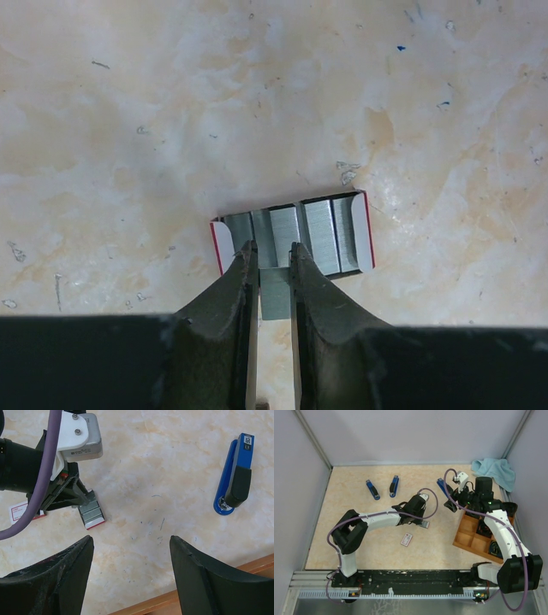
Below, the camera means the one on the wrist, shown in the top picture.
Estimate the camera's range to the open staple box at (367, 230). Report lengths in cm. About 17.5 cm.
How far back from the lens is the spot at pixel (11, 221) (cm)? About 16.2 cm.
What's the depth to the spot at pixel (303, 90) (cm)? About 16.7 cm.
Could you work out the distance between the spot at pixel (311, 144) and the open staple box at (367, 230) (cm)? About 4.8 cm.
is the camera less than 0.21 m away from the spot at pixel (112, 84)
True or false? True.
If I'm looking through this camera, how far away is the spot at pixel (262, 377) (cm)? About 19.3 cm.
